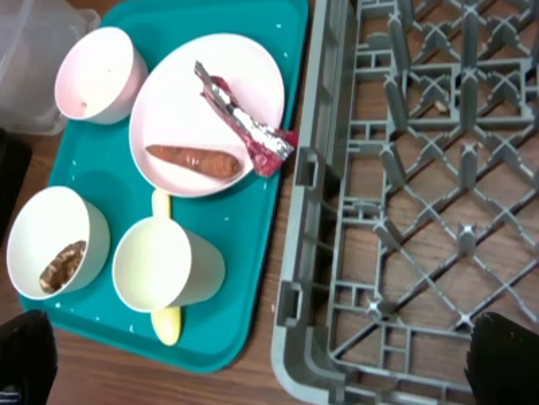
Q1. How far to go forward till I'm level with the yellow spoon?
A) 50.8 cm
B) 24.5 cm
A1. B) 24.5 cm

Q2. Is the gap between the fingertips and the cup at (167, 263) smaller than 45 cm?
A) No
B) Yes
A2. B) Yes

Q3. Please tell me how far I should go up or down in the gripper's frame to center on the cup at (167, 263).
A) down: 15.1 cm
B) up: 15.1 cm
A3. A) down: 15.1 cm

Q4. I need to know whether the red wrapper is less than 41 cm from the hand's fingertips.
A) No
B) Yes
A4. B) Yes

